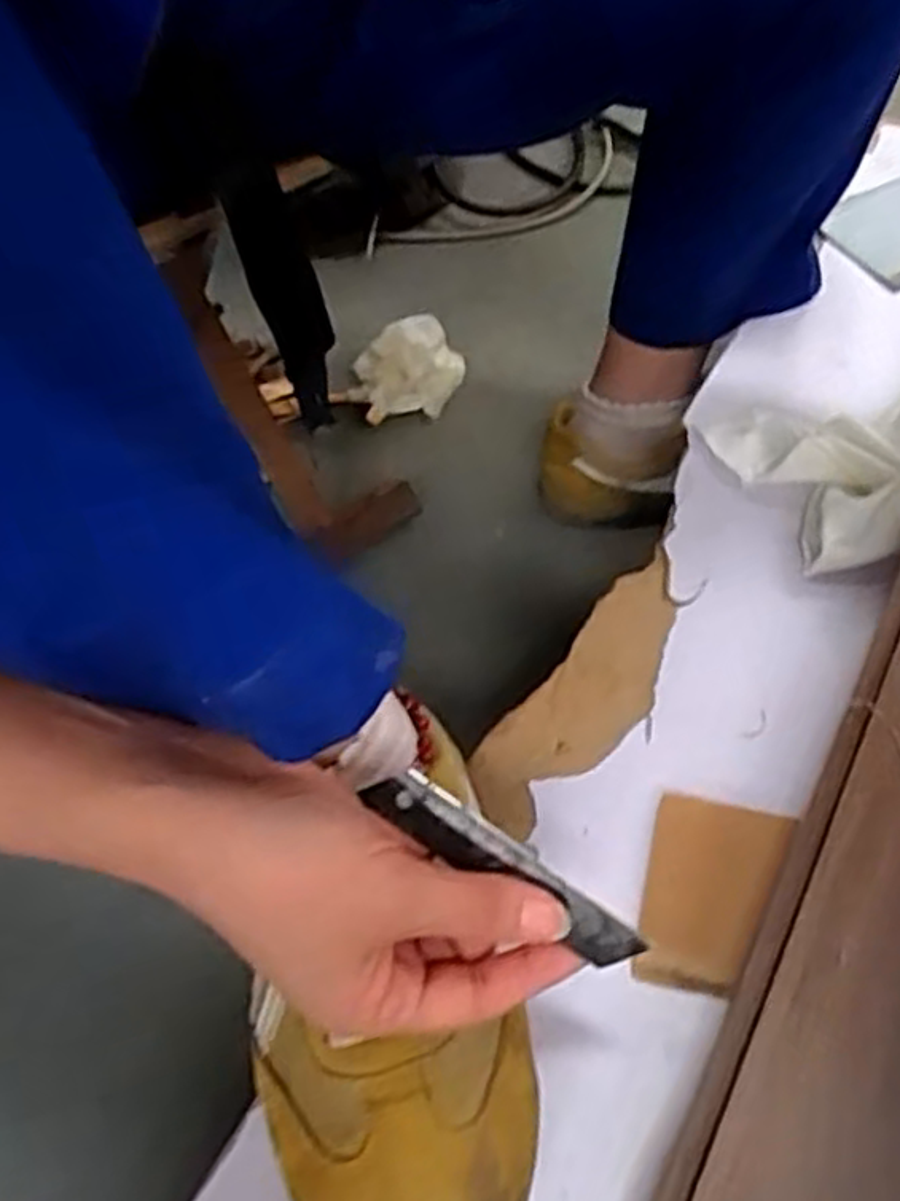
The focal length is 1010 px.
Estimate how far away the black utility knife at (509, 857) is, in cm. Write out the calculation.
Edges: (382, 779), (634, 958)
Real size parallel to the image plane ≈ 9.8 cm
Apparent size = √((634 - 382)² + (958 - 779)²) = 309 px
Depth = focal length × real size / apparent size = 1010 × 9.8 / 309 = 32.0 cm
